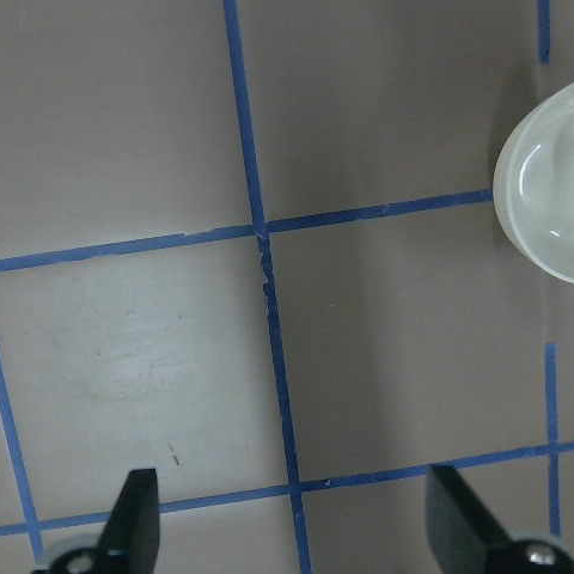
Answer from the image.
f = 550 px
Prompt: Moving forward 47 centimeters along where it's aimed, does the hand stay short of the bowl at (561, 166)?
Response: No.

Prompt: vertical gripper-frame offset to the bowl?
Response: 12.4 centimeters up.

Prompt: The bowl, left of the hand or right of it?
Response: Right.

